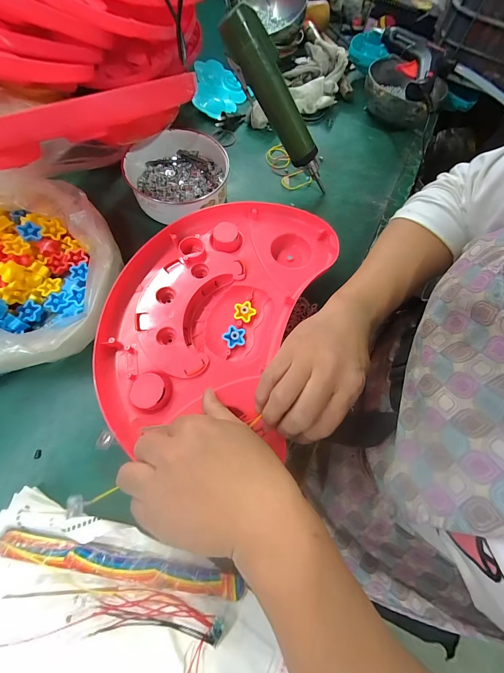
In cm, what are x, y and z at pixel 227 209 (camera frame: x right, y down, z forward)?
(-3.3, -17.4, 36.0)

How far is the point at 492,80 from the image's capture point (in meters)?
0.43

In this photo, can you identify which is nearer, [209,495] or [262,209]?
[209,495]

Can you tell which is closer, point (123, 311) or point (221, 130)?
point (123, 311)

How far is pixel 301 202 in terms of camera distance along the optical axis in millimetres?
440

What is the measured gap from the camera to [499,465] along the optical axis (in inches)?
6.19

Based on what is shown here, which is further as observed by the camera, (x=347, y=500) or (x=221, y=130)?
(x=221, y=130)

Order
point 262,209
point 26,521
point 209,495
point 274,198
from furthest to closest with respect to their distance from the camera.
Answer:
point 274,198
point 262,209
point 26,521
point 209,495

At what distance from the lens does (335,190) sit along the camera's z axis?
449 millimetres

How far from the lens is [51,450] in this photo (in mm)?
310

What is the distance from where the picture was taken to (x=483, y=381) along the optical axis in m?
0.17

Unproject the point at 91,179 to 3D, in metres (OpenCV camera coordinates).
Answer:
(-0.255, -0.252, 0.429)

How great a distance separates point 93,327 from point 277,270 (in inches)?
8.68

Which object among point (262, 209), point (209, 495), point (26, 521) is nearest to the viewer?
point (209, 495)

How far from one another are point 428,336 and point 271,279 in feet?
0.62

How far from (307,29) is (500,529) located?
82.0 centimetres

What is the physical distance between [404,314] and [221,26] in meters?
0.39

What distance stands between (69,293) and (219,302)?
0.592ft

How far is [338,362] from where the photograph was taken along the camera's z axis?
8.88 inches

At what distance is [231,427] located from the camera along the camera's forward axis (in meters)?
0.22

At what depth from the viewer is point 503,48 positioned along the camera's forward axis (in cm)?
39.4

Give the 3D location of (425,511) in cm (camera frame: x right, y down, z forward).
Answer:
(11.1, 10.9, 18.6)

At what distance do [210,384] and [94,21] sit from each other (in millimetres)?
482
